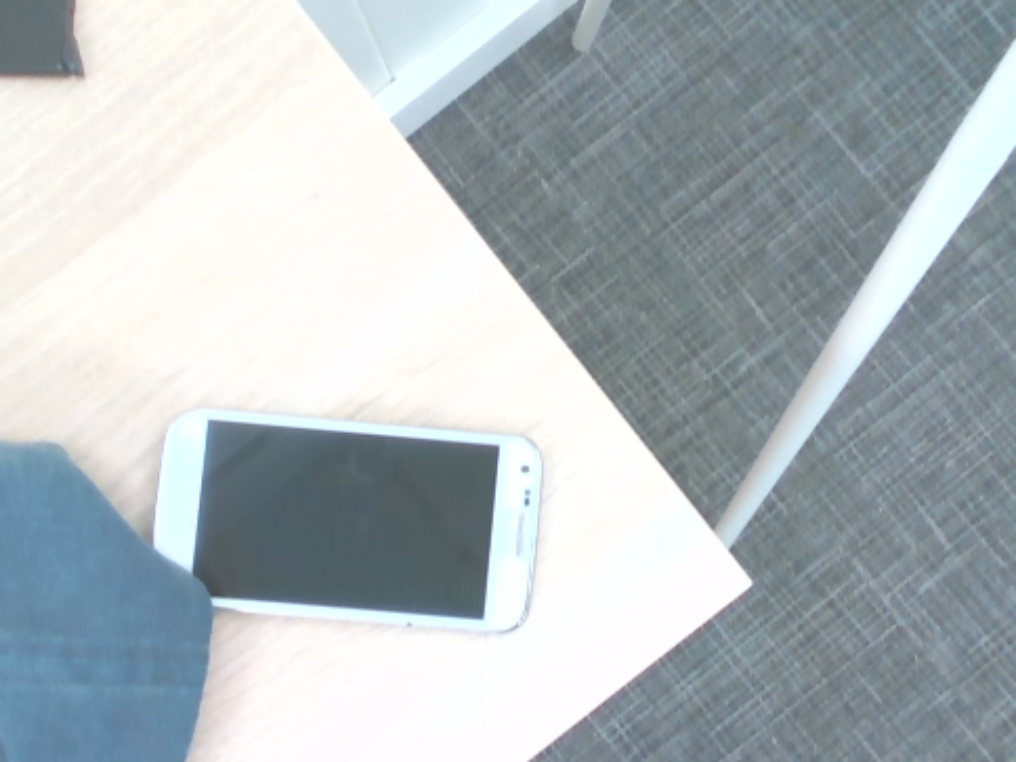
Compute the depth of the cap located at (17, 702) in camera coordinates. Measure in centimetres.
41.4 cm
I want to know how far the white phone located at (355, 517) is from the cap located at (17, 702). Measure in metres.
0.122 m
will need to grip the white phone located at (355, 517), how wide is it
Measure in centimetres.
6.7 cm
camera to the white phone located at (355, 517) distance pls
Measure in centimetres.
43.4 cm
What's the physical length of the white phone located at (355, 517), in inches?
5.1 in
